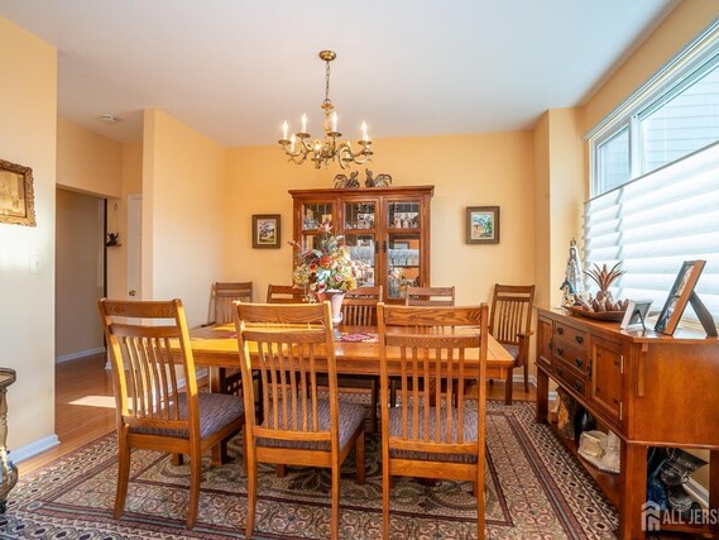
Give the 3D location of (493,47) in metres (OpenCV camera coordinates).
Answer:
(0.88, -1.46, 2.31)

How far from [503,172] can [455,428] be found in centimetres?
302

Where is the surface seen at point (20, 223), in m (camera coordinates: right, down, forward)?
(-2.05, -0.28, 2.22)

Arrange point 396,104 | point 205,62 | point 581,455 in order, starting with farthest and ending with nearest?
point 396,104 > point 205,62 > point 581,455

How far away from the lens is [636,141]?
241 cm

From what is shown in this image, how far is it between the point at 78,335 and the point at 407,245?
4.43 m

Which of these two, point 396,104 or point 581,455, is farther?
point 396,104

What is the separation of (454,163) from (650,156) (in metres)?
1.86

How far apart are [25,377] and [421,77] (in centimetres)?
335

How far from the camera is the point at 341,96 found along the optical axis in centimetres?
302

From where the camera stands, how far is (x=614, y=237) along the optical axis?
2.57m

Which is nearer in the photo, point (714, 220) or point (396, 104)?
point (714, 220)

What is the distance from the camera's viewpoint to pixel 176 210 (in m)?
3.59

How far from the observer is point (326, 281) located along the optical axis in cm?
207

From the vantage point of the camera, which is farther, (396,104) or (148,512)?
(396,104)

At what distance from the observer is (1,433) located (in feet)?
5.51

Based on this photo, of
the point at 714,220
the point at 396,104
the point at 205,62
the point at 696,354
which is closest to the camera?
the point at 696,354

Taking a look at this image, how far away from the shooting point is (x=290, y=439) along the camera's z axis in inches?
59.2

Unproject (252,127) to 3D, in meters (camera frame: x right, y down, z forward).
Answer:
(-1.10, -1.48, 3.71)

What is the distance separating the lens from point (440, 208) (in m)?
3.87

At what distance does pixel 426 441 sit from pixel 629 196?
2222mm

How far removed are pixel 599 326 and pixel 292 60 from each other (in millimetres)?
2496

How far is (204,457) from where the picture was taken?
225 centimetres
